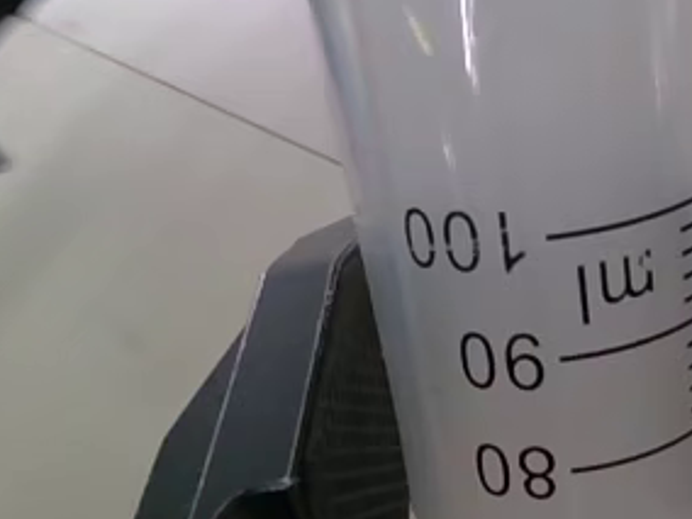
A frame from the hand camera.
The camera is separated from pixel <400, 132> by 0.074 m.
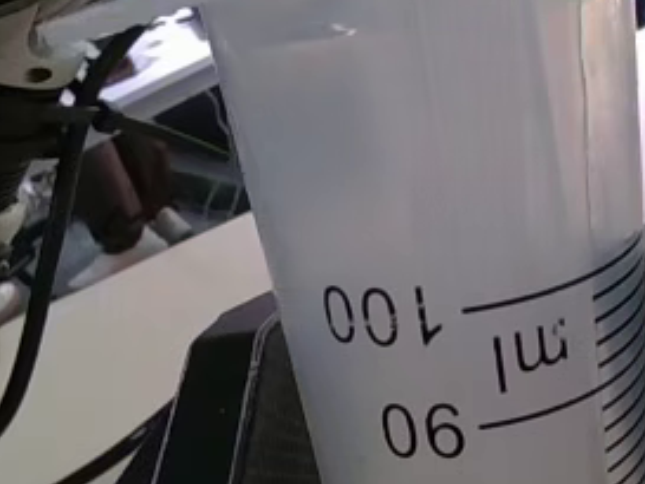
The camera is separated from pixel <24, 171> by 0.254 m.
